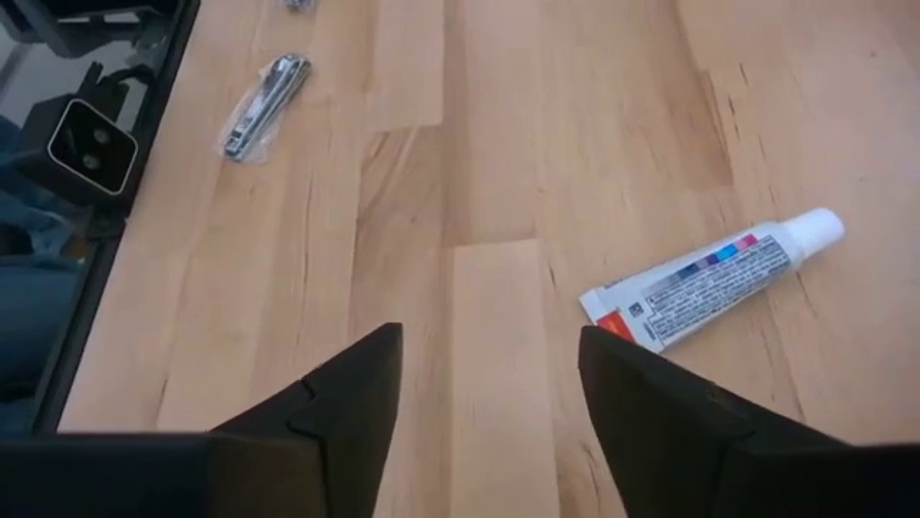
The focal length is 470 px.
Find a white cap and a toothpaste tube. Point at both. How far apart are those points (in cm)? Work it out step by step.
White cap: at (815, 229), depth ≈ 18.0 cm
Toothpaste tube: at (653, 307), depth ≈ 18.7 cm
Gap in the image plane ≈ 6.8 cm
Depth gap = 18.7 - 18.0 = 0.7 cm
Straight-line distance = √(gap in the image plane² + depth gap²) = √(6.8² + 0.7²) = 6.8 cm
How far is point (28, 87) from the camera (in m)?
1.767
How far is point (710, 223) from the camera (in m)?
0.209
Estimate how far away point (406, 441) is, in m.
0.195
